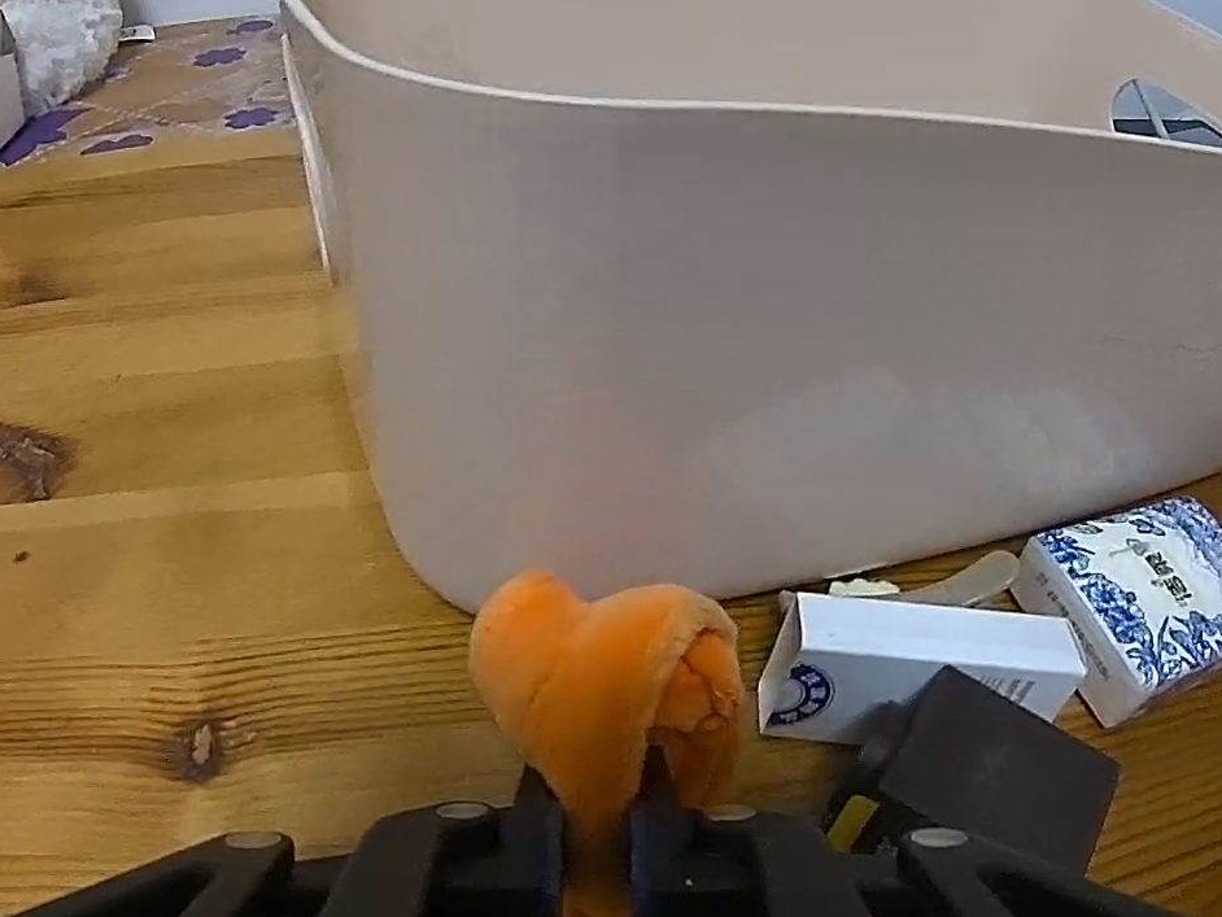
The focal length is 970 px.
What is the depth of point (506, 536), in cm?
16.9
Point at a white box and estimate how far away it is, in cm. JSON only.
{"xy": [908, 663], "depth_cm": 16.5}
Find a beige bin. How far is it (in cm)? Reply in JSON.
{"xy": [856, 339], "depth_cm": 14.6}
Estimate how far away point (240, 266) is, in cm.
29.0
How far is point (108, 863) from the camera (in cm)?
15.2
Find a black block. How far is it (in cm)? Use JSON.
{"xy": [986, 793], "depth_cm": 14.6}
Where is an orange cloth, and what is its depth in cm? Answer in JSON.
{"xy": [603, 689], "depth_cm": 12.1}
